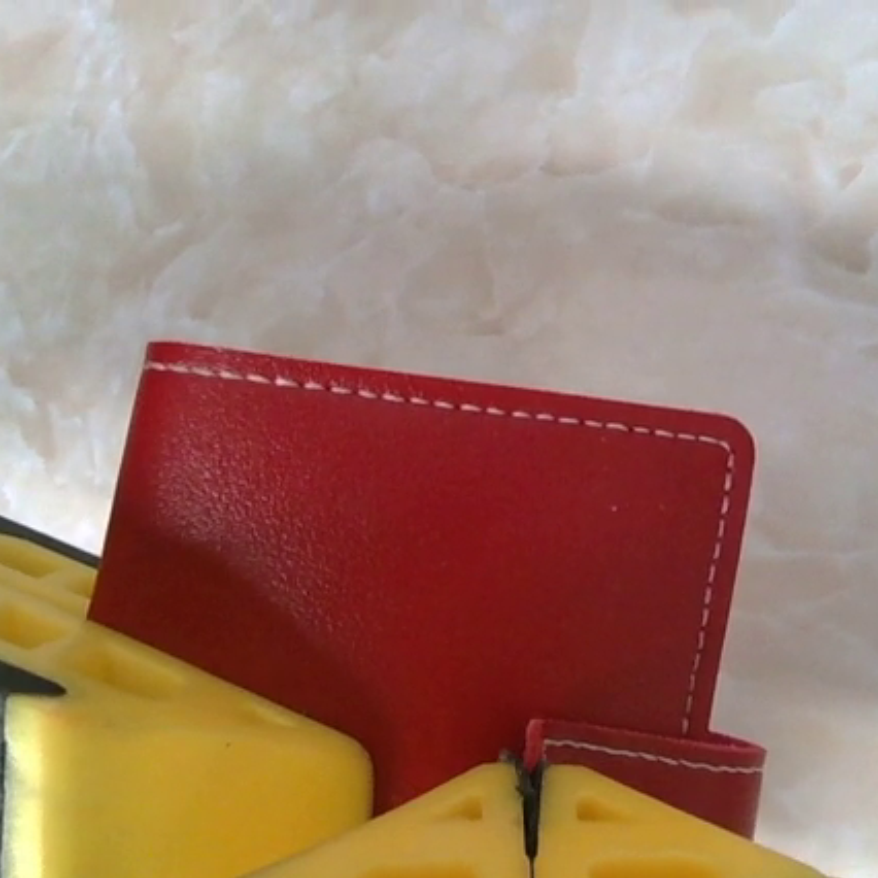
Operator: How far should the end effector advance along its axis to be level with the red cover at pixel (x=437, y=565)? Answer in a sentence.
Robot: The axial distance from the jaws to the red cover at pixel (x=437, y=565) is 0.5 inches.
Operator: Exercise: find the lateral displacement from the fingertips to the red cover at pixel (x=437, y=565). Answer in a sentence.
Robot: Lining my fingers up with the red cover at pixel (x=437, y=565) takes a sideways move of 0.5 inches left.
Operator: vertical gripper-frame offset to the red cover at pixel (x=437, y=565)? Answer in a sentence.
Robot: Viewed through the wrist-mounted camera, the red cover at pixel (x=437, y=565) is displaced vertically from the gripper's boresight by 1.0 inches up.
